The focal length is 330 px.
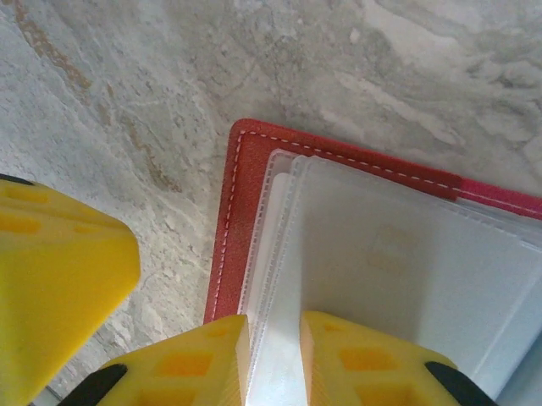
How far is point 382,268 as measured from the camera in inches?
3.18

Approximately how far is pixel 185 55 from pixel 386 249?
0.08 m

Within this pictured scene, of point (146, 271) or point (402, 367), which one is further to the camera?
point (146, 271)

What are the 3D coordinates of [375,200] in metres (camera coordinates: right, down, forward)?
(0.024, -0.001, 0.078)

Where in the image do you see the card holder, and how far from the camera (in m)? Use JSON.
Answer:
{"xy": [230, 220], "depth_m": 0.102}

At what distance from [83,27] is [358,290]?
0.424ft

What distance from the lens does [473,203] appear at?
0.07 metres

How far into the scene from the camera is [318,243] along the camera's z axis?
3.42 inches

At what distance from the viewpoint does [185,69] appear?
0.337 feet

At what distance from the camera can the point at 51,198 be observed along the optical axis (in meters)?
0.09

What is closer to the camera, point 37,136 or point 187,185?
point 187,185

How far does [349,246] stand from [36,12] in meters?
0.15

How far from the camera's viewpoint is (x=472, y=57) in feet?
0.23

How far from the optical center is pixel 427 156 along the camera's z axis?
78 millimetres

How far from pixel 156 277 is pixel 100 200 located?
40mm

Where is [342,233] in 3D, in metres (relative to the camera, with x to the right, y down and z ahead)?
(0.018, 0.008, 0.083)

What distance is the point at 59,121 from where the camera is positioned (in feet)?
0.45

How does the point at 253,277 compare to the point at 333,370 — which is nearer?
the point at 333,370
